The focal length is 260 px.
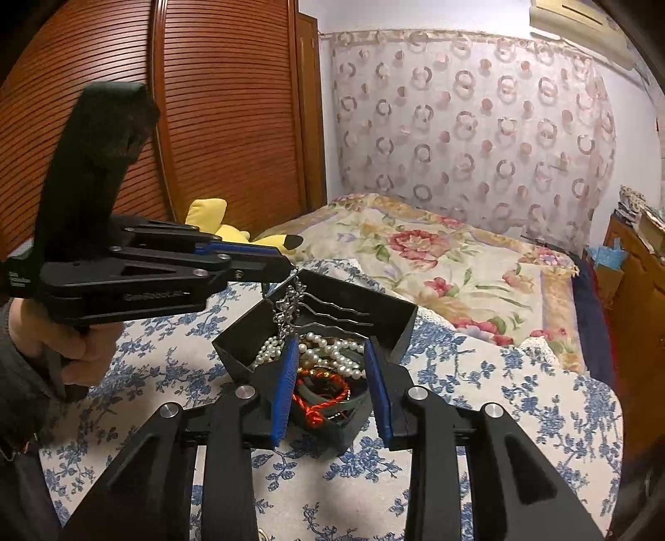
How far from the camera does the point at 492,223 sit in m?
1.64

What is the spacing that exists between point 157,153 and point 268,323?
0.83 meters

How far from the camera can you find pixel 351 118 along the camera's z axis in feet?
6.02

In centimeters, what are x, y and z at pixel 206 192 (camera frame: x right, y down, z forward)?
(-47.5, -33.9, 85.6)

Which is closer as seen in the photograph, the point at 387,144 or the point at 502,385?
the point at 502,385

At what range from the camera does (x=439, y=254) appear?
944 mm

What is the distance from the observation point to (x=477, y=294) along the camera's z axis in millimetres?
729

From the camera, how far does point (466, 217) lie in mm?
1745

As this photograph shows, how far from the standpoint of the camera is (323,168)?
2.10 m

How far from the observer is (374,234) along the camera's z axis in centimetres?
108.7

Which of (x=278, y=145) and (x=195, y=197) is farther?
(x=278, y=145)

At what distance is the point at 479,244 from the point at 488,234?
13.5 centimetres

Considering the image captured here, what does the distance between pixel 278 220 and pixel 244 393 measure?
124.2 centimetres

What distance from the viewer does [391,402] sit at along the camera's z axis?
72mm

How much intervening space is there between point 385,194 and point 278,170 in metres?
1.18

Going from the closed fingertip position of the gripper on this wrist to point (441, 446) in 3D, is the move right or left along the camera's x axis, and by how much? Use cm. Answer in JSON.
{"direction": "right", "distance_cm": 2.7}

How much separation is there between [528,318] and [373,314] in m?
0.68

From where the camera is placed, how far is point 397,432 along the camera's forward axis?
60 millimetres

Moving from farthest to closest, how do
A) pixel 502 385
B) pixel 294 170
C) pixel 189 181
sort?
pixel 294 170 > pixel 189 181 > pixel 502 385

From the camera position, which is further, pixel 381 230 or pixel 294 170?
pixel 294 170

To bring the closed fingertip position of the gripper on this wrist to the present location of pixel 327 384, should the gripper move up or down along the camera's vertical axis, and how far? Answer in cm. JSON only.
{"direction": "down", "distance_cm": 4.4}

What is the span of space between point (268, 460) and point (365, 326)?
155 millimetres

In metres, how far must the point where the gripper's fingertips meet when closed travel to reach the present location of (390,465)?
0.11

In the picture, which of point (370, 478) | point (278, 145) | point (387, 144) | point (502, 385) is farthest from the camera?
point (387, 144)

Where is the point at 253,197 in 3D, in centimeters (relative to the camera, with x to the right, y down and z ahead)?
(-34.5, -37.0, 106.7)

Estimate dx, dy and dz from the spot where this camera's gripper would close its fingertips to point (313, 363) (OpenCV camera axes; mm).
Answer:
(-16, 31, 73)

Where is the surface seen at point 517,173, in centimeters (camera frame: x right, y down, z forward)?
(131.4, -75.4, 133.3)
